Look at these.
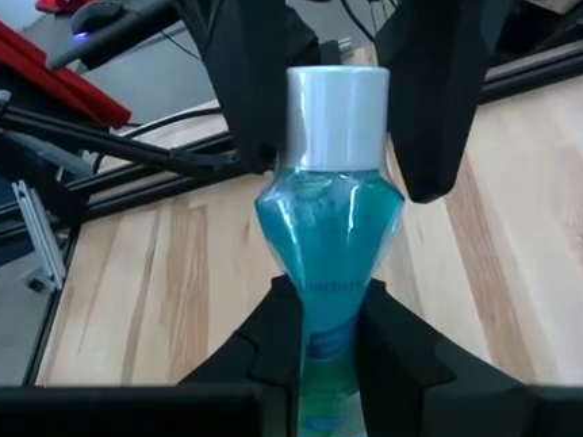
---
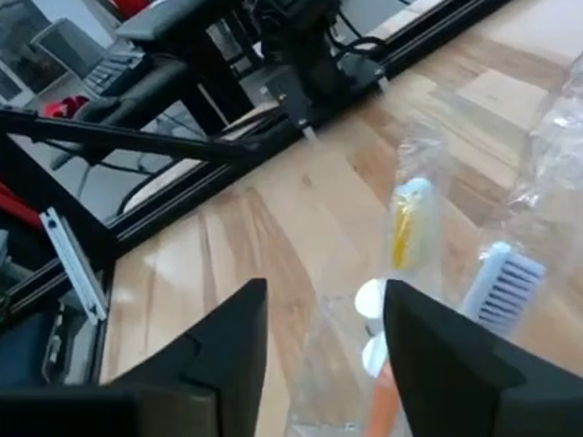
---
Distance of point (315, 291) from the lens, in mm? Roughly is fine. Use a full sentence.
Along the camera's viewing axis, point (315, 291) is 360 millimetres out.

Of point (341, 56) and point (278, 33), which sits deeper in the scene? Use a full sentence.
Of point (341, 56) and point (278, 33), the one with the larger depth is point (341, 56).

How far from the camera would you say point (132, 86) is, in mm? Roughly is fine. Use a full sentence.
Along the camera's viewing axis, point (132, 86) is 986 millimetres out.

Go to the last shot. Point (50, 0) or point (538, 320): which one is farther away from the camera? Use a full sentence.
For point (50, 0) versus point (538, 320), the deeper object is point (50, 0).

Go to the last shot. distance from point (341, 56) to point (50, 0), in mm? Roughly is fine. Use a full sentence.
Going straight from point (341, 56) to point (50, 0) covers 4759 millimetres.

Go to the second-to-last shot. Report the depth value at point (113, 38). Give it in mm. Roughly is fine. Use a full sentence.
The camera depth at point (113, 38) is 850 millimetres.

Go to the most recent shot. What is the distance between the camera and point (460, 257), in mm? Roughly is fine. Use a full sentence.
The estimated depth of point (460, 257) from the camera is 313 millimetres.

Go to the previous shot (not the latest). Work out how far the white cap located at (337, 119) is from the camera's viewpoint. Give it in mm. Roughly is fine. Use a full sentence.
In camera coordinates, the white cap located at (337, 119) has a depth of 83 millimetres.

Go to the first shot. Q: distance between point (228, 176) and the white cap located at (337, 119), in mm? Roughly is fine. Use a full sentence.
The direct distance between point (228, 176) and the white cap located at (337, 119) works out to 506 millimetres.

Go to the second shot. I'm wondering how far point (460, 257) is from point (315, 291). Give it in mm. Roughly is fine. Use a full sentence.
Measured point to point, point (315, 291) and point (460, 257) are 115 millimetres apart.

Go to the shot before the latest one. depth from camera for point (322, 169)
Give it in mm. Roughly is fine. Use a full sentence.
The z-distance from the camera to point (322, 169) is 85 millimetres.

